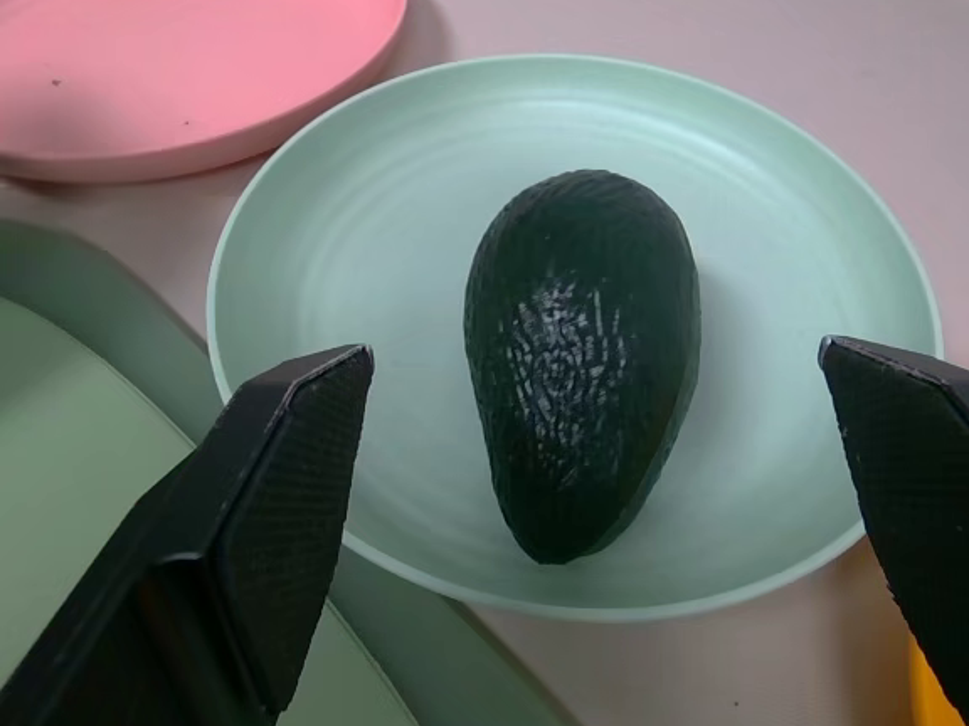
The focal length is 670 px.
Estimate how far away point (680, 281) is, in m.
0.151
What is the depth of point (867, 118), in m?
0.269
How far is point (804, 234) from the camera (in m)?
0.214
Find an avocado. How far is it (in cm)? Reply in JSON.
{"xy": [582, 357], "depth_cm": 13.8}
